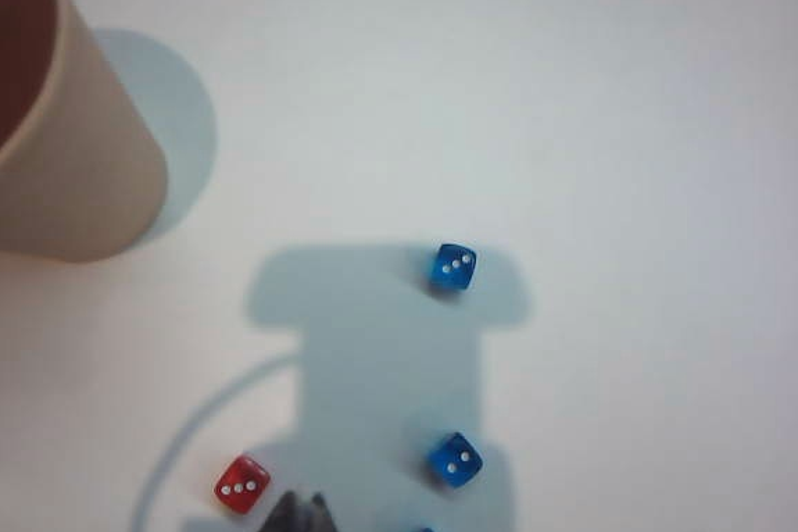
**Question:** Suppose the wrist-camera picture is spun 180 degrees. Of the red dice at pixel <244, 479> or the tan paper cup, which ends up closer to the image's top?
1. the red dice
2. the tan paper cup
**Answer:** 1

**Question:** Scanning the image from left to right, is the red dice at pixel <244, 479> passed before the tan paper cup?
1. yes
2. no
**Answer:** 2

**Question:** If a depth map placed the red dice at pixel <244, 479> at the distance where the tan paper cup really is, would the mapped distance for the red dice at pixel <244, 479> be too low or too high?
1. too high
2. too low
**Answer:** 2

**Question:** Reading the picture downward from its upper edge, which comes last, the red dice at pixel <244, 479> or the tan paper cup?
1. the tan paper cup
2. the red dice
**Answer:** 2

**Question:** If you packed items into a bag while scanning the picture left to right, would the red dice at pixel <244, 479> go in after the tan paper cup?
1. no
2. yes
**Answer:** 2

